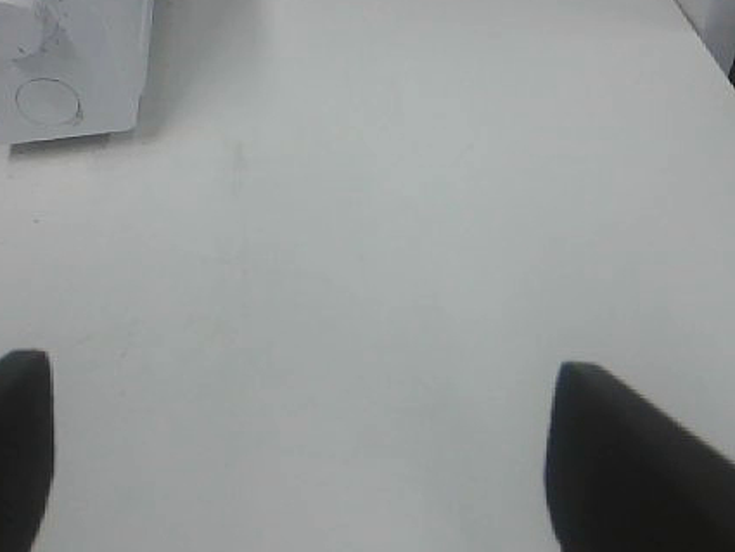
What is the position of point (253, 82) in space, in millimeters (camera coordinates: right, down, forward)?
(-75, -127, 555)

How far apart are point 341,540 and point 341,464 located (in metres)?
0.03

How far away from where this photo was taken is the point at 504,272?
0.46 metres

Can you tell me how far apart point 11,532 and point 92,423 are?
0.32 metres

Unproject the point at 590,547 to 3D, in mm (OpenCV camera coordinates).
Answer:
(27, 33, 113)

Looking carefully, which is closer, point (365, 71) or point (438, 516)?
point (438, 516)

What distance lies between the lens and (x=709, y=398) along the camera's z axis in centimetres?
41.0

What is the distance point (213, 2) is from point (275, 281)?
0.26 m

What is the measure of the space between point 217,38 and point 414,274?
244 millimetres

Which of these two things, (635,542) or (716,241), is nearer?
(635,542)

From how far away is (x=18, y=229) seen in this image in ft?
1.60

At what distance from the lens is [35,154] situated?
20.56 inches

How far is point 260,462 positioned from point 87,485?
3.07 inches

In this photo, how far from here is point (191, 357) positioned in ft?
1.42

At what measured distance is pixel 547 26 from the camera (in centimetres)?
57.8

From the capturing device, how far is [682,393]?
1.352 ft

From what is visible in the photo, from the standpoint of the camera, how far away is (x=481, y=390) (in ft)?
1.36

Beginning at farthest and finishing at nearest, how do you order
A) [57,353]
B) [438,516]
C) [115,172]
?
1. [115,172]
2. [57,353]
3. [438,516]

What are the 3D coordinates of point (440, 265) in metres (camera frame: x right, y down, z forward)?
(0.038, -0.006, 0.461)

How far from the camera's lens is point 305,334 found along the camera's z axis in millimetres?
437

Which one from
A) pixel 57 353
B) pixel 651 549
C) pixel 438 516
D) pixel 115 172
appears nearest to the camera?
pixel 651 549

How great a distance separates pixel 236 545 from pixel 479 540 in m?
0.10

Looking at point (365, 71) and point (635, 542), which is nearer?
point (635, 542)
